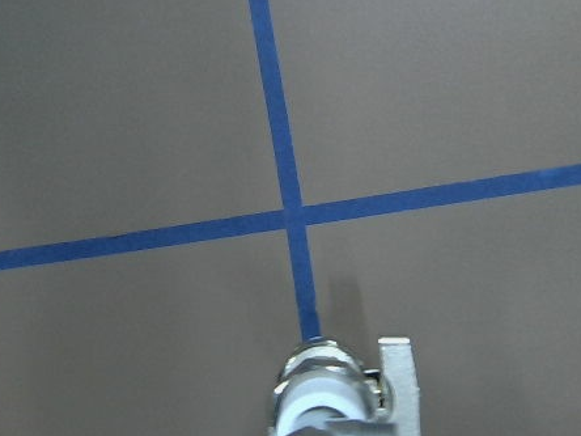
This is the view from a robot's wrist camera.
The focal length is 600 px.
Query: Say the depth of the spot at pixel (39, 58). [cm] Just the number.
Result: 31.9
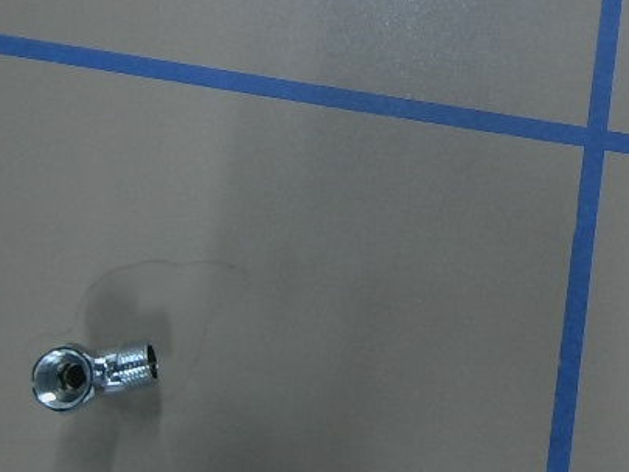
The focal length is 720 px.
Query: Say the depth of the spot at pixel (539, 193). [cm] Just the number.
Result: 33.9
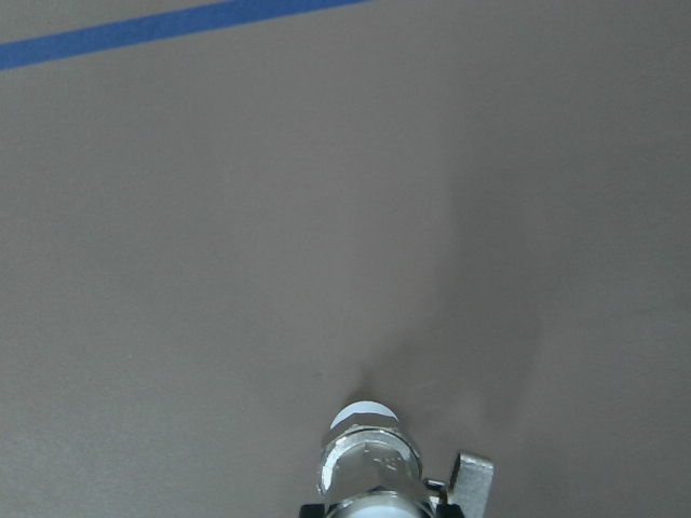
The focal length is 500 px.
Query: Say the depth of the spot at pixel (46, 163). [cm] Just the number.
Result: 21.8
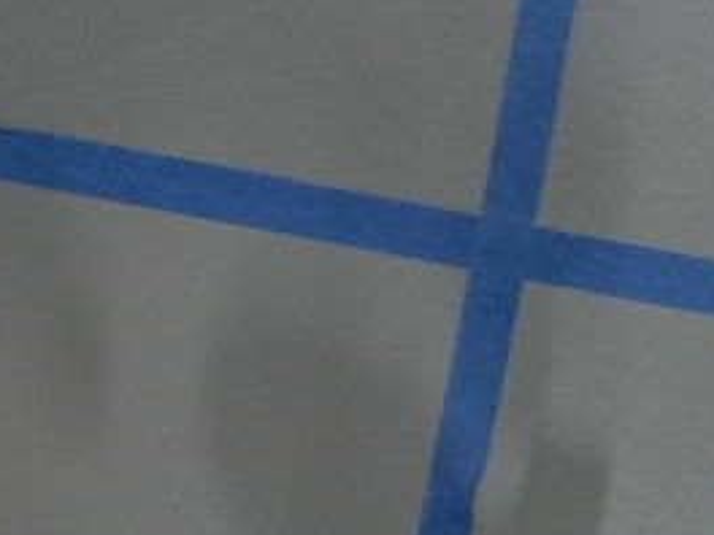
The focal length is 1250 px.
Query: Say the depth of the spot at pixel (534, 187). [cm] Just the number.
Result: 22.6
